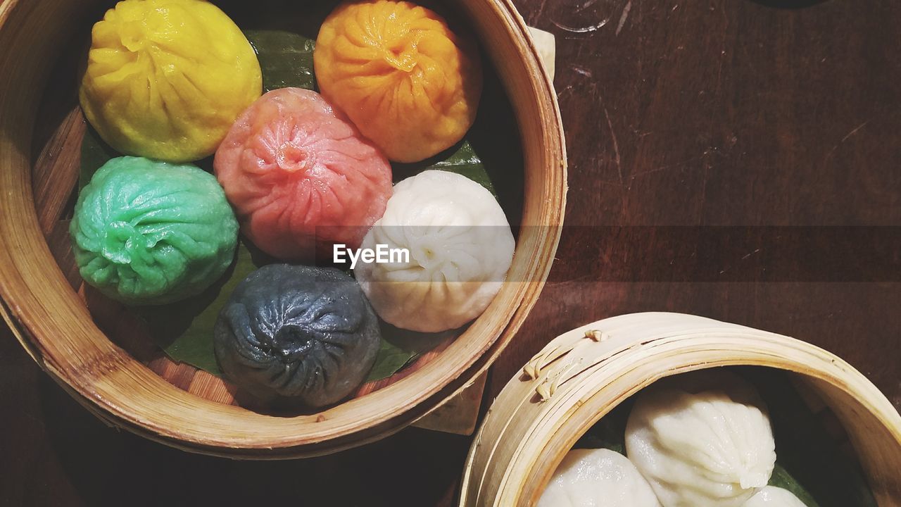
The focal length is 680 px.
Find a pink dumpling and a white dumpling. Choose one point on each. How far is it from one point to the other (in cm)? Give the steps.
Pink dumpling: pixel (302, 175), depth ≈ 21.5 cm
White dumpling: pixel (437, 253), depth ≈ 21.2 cm
Offset across the image ≈ 4.9 cm
Depth offset = 21.5 − 21.2 = 0.3 cm
Total distance = √(offset across the image² + depth offset²) = √(4.9² + 0.3²) = 4.9 cm
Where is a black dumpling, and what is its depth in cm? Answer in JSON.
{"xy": [298, 334], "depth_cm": 21.0}
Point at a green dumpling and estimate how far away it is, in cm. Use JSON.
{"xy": [152, 231], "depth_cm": 20.7}
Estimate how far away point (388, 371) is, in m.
0.228
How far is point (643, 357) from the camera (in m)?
0.204
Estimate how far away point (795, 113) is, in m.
0.271
